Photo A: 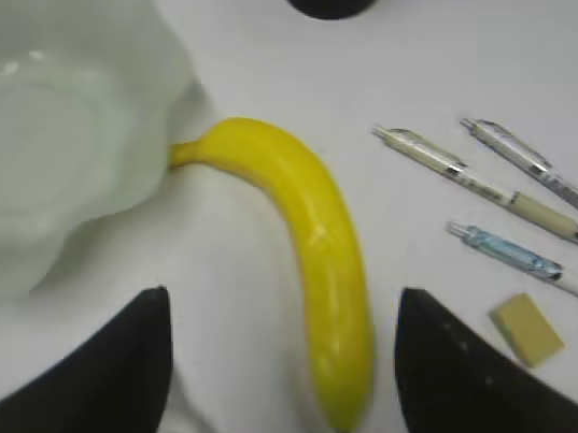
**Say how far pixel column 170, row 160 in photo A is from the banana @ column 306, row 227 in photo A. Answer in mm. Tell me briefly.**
Somewhere around 101 mm.

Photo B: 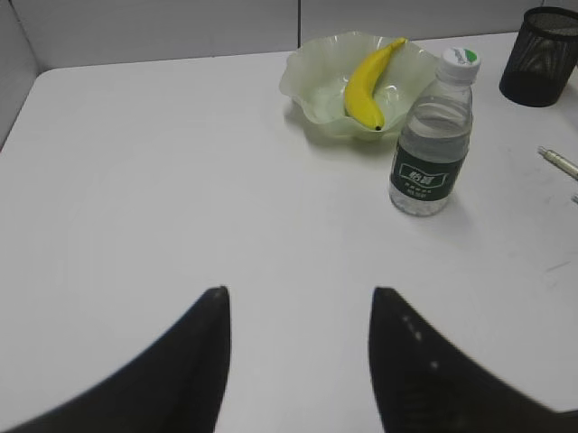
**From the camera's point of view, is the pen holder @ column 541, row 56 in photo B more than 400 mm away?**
Yes

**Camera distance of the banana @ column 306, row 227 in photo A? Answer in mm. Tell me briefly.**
About 276 mm from the camera.

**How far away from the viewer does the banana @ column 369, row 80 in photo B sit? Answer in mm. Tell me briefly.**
Maybe 582 mm.

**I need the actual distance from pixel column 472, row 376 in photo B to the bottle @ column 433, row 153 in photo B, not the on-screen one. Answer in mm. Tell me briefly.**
About 348 mm, straight-line.

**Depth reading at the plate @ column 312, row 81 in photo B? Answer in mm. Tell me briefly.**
It's roughly 605 mm from the lens.

